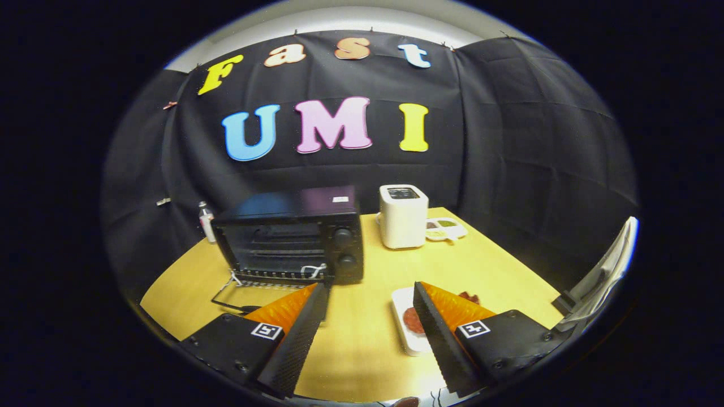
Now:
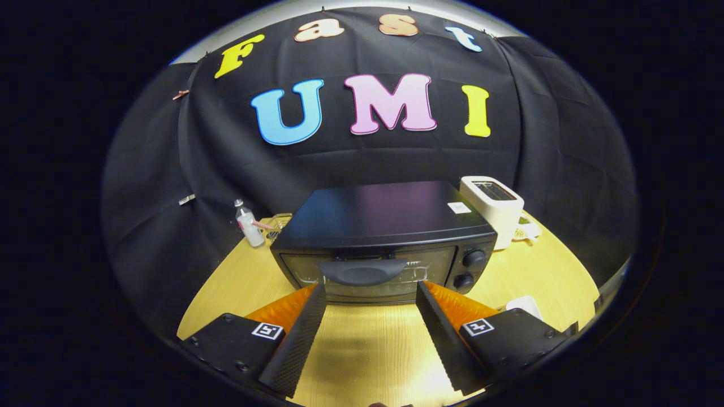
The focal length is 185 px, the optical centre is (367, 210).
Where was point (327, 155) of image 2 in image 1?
[277, 171]
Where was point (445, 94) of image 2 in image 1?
[382, 114]
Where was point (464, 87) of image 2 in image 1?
[402, 105]
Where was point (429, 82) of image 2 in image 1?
[367, 103]
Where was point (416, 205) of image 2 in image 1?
[309, 200]
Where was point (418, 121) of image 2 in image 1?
[354, 140]
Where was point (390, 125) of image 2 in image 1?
[330, 145]
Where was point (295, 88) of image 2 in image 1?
[257, 112]
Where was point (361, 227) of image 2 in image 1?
[264, 211]
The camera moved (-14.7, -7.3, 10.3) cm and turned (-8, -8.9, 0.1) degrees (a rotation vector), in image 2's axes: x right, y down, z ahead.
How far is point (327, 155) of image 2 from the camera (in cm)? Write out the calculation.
Match in image 1: (277, 171)
Lens distortion: too large to triangulate
Depth ≈ 71.5 cm
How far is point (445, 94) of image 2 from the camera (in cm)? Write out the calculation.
Match in image 1: (382, 114)
Lens distortion: too large to triangulate
Depth ≈ 61.2 cm
